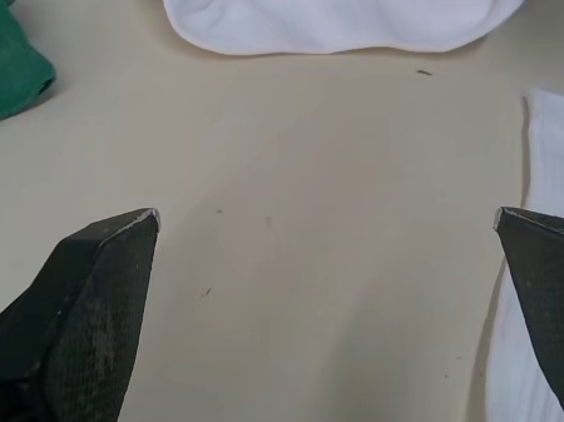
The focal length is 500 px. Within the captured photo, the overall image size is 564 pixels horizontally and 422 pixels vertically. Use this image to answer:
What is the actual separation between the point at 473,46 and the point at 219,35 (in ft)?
0.431

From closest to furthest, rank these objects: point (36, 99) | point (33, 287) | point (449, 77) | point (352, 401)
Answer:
point (33, 287) < point (352, 401) < point (36, 99) < point (449, 77)

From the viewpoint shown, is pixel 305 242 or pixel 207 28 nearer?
pixel 305 242

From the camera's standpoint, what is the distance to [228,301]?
149 millimetres

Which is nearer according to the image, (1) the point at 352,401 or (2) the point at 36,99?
(1) the point at 352,401

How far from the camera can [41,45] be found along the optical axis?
0.654 ft

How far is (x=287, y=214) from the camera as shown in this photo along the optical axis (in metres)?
0.172

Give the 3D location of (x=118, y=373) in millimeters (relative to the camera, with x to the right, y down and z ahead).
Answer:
(-25, 25, 77)

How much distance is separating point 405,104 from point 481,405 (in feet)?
0.408

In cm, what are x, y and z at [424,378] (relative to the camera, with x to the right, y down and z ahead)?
(4.2, 4.9, 14.7)

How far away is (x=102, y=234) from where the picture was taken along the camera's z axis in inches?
3.09

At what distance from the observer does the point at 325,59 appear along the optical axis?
0.734ft

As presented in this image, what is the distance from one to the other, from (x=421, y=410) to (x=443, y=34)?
18.7 cm

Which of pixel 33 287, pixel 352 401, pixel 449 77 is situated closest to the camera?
pixel 33 287

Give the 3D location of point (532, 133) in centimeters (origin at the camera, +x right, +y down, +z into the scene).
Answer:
(11.1, -3.5, 21.6)

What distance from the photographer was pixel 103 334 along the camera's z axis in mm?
71

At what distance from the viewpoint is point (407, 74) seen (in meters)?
0.227

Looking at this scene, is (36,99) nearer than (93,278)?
No

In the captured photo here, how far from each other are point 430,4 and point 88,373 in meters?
0.255

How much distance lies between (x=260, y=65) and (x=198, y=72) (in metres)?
0.028

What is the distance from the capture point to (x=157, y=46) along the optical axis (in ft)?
0.681

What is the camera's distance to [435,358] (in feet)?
0.495

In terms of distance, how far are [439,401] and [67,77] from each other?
0.175 metres
